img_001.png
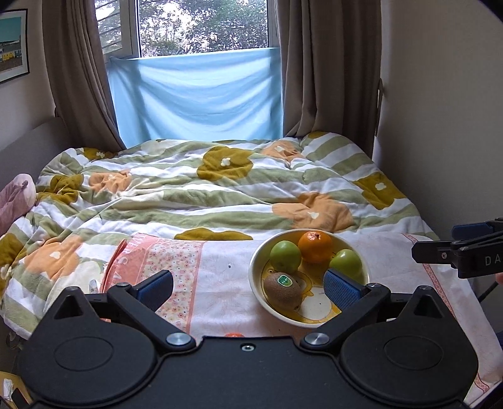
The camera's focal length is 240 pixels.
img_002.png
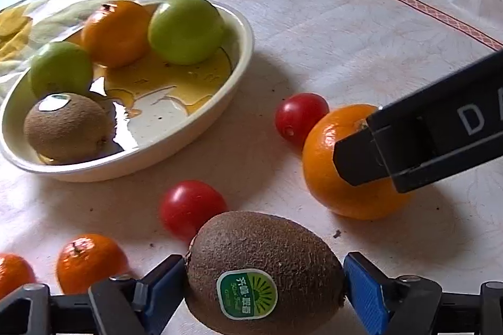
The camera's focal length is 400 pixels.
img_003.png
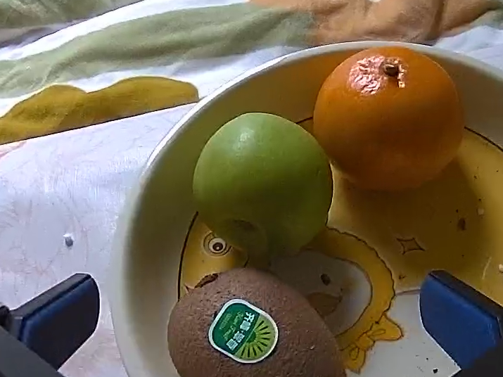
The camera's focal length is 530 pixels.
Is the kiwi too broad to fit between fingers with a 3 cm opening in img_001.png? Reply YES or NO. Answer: YES.
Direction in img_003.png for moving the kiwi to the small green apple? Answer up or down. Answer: up
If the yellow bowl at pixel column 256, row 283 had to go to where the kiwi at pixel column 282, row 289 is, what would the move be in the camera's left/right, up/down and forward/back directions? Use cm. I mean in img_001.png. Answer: right by 3.6, down by 0.2 and back by 3.2
